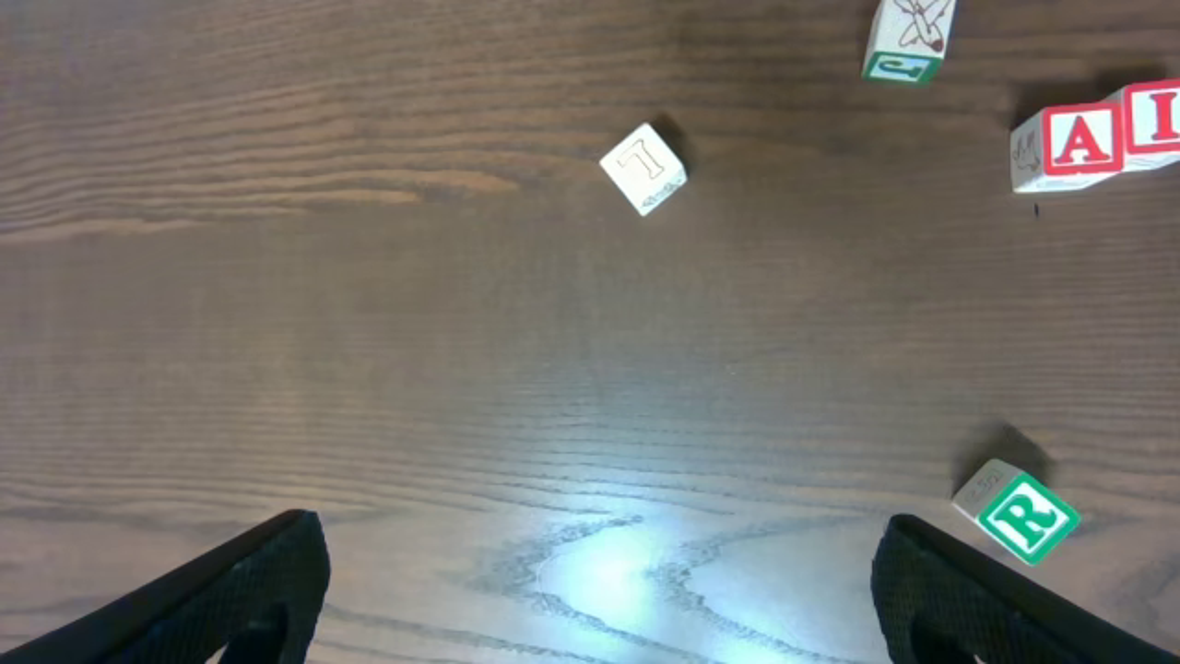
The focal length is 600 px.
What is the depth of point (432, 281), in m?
0.344
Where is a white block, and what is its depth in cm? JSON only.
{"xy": [1066, 144], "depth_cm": 24.8}
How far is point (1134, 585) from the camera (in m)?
0.270
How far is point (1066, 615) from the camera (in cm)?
6.3
